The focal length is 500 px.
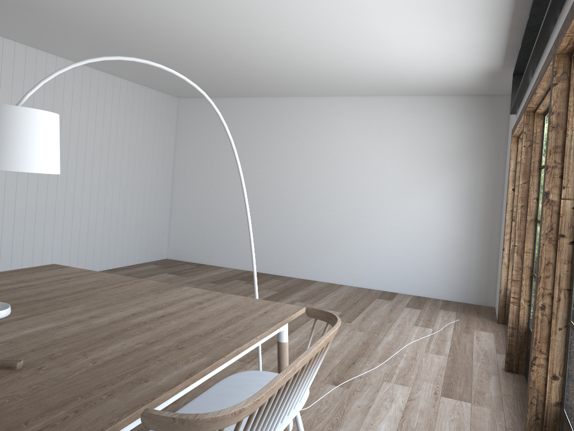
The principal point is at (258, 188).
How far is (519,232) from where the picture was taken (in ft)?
13.5

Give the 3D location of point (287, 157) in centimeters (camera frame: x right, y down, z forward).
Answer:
(46, -49, 787)

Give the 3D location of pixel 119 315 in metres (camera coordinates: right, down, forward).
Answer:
(-0.65, 0.59, 2.32)

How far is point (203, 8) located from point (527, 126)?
9.44 ft

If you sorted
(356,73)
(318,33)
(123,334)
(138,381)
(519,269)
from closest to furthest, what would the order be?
(138,381)
(123,334)
(519,269)
(318,33)
(356,73)

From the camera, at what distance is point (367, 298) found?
21.7 ft

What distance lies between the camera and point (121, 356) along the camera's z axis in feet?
5.87

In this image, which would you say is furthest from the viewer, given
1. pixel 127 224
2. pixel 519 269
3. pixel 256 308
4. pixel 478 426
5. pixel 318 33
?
pixel 127 224

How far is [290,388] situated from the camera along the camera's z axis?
1811 mm

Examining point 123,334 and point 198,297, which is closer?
point 123,334

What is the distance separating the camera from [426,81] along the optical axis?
20.3ft

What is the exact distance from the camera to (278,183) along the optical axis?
26.0 feet

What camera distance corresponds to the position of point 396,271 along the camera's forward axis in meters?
7.15

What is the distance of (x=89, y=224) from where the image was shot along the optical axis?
22.8ft

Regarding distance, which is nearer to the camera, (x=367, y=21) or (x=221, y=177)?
(x=367, y=21)

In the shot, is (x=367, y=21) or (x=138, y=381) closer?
(x=138, y=381)

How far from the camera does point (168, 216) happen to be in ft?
28.6

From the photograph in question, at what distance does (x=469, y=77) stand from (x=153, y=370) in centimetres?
541

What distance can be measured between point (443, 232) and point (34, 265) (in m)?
5.42

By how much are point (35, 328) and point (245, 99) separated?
6521mm

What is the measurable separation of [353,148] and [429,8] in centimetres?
373

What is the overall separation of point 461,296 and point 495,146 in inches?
82.4

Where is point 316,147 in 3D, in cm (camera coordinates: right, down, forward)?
(91, -64, 768)
